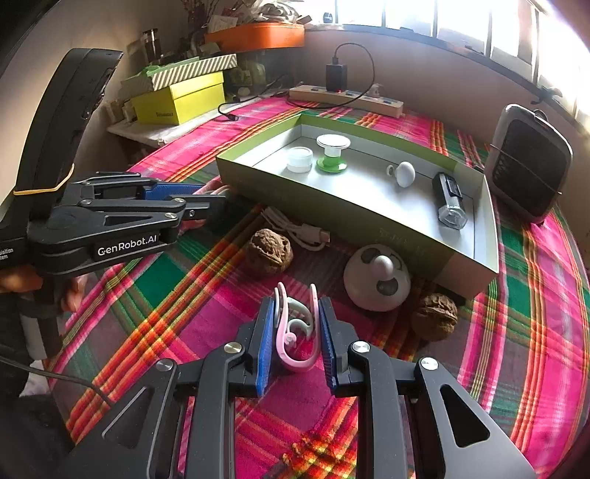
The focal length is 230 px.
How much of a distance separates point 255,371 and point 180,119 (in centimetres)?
50.2

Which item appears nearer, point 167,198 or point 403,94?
point 167,198

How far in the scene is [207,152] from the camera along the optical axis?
0.276 meters

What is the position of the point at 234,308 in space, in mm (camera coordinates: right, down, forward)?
(-36, 38, 134)

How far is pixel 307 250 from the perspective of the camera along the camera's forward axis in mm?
161

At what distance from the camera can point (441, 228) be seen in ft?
0.552

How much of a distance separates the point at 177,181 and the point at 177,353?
19.8 centimetres

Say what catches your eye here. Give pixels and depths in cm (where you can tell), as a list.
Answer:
- white dome-shaped gadget (376, 278): 12.3 cm
- white cable (299, 228)

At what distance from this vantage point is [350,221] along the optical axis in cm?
14.6

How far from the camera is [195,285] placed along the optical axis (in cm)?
14.6

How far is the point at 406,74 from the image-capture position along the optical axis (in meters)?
0.385

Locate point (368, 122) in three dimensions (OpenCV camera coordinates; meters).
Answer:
(0.130, -0.215, 0.333)

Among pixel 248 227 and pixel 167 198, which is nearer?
pixel 167 198

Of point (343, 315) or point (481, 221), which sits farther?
point (481, 221)

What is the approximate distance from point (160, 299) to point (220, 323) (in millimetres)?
52

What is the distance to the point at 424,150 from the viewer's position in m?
0.201

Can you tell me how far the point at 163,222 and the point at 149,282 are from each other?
0.251 feet

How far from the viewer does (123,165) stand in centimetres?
75.0
